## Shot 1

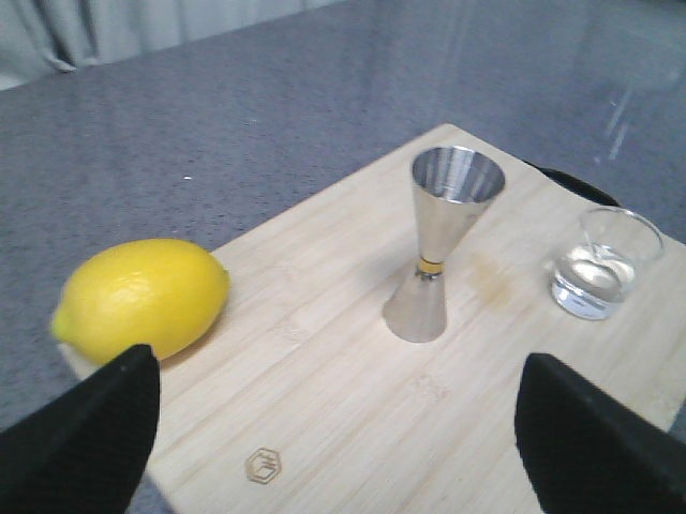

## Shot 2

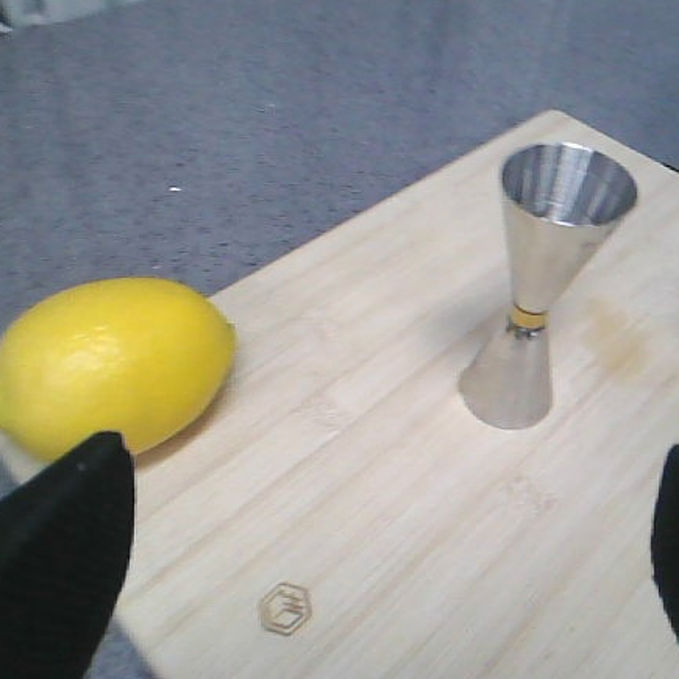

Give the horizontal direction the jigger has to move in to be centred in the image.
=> left
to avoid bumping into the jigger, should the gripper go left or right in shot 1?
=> left
